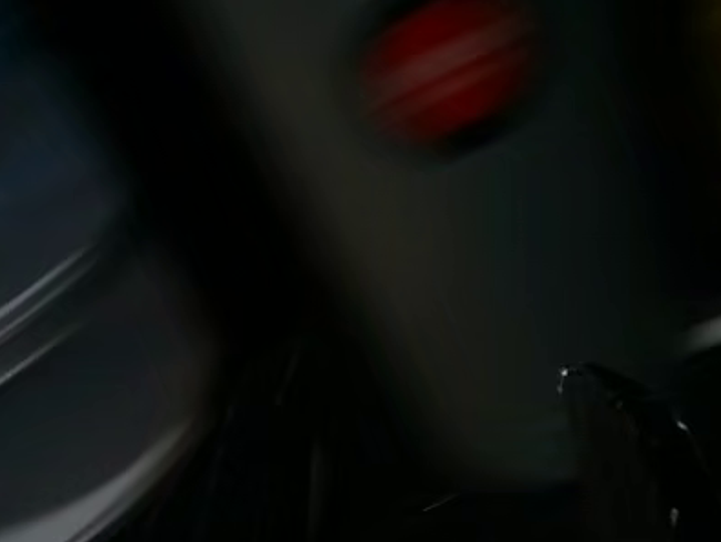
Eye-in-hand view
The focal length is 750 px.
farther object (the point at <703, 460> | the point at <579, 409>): the point at <579, 409>
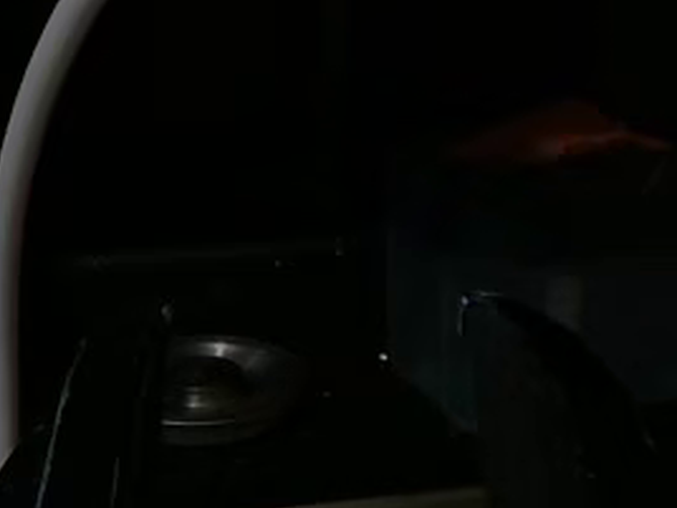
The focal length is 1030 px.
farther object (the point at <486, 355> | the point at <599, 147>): the point at <599, 147>
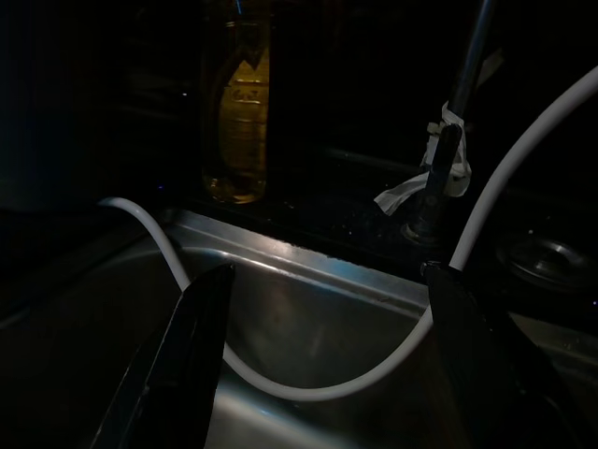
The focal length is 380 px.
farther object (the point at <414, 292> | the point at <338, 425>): the point at <338, 425>
